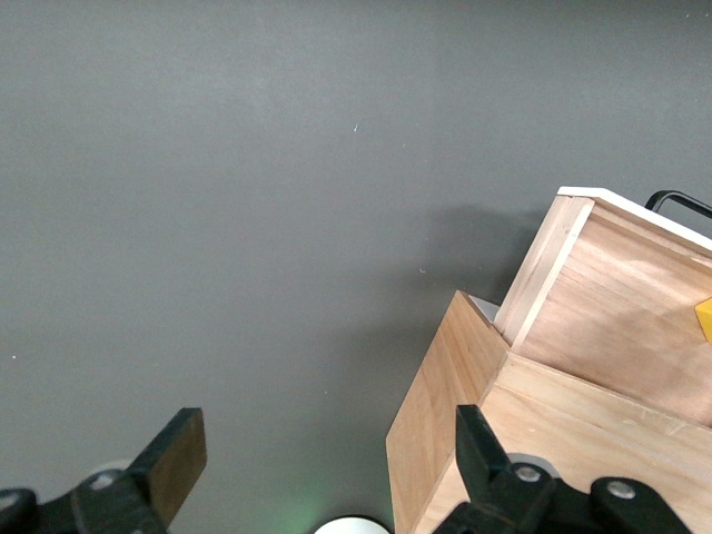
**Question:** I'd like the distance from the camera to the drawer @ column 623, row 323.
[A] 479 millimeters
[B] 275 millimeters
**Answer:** A

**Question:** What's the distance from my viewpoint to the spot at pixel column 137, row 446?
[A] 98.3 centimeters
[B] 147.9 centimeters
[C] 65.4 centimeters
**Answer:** C

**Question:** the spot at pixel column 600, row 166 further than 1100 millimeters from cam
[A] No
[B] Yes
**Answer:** A

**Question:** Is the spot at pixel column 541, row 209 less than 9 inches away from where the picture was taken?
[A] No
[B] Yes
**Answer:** A

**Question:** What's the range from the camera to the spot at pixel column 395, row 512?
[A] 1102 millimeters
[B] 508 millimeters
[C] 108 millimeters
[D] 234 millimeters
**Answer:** B

